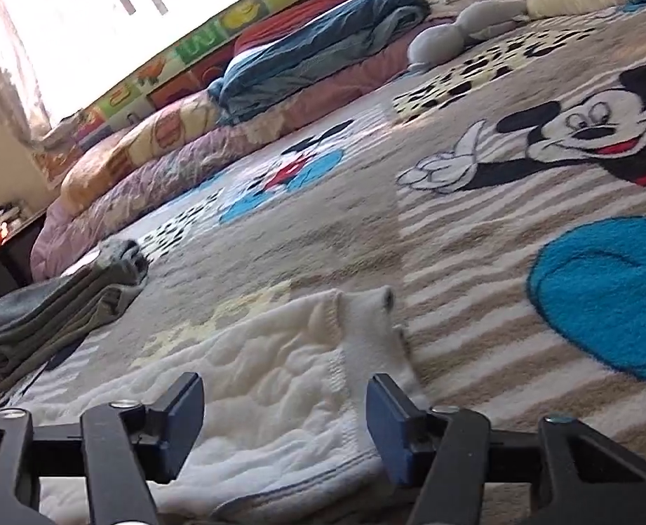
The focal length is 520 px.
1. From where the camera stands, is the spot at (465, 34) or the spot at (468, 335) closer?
The spot at (468, 335).
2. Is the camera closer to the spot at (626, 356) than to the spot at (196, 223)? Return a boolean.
True
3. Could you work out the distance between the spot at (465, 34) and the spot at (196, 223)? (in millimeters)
594 mm.
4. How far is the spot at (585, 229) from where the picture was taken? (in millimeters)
214 mm.
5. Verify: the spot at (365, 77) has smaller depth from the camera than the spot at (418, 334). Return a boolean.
False
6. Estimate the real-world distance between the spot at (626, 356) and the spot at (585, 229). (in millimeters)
85 mm.
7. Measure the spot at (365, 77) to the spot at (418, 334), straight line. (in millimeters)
993 mm.
